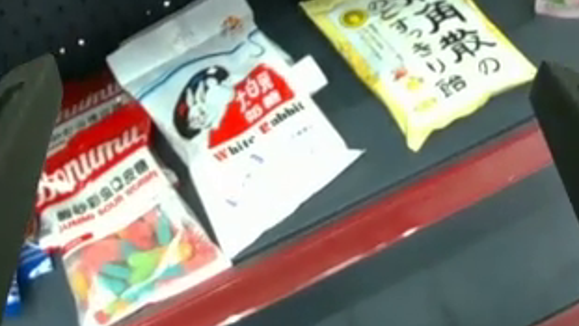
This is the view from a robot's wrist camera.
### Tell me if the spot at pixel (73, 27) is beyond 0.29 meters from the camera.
Yes

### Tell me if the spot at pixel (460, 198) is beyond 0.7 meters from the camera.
No

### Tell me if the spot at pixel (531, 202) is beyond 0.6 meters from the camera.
Yes

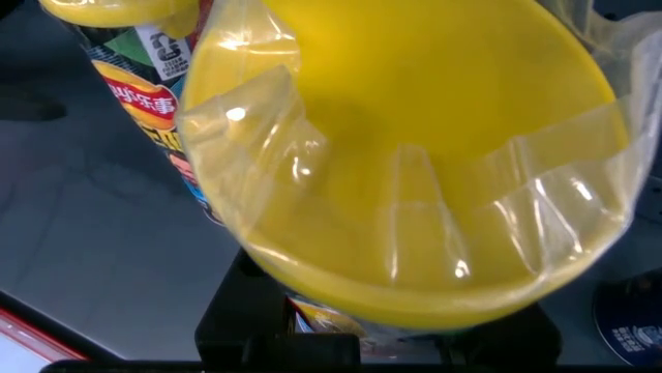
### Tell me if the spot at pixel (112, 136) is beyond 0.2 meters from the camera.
Yes

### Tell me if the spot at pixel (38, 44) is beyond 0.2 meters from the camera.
Yes

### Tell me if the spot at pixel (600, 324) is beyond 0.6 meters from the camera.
No

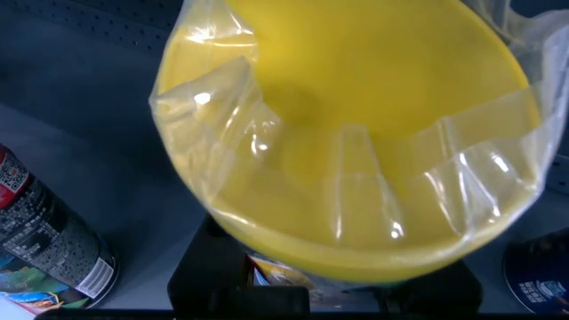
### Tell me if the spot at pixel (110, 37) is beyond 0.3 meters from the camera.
Yes

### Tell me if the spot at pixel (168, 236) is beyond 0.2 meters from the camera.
Yes

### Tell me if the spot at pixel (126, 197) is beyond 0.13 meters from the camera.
Yes

